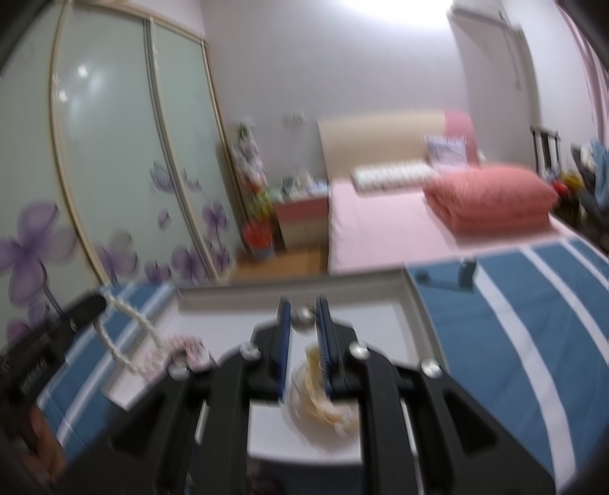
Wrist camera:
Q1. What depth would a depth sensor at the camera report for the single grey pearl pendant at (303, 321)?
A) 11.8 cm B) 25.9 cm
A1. A) 11.8 cm

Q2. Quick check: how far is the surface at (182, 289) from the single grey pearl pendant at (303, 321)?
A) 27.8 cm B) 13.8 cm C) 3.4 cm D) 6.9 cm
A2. A) 27.8 cm

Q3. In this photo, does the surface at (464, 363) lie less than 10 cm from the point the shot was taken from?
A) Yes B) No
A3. B) No

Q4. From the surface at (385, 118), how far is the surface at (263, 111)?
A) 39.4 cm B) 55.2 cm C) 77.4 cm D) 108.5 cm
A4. D) 108.5 cm

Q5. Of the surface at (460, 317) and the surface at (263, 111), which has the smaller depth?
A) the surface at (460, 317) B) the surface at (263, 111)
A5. A) the surface at (460, 317)

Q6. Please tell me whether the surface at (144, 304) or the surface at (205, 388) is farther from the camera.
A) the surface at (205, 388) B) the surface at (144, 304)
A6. B) the surface at (144, 304)

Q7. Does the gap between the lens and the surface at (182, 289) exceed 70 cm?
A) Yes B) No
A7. B) No

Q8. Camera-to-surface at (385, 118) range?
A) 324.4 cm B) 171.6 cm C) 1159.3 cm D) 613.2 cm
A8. B) 171.6 cm

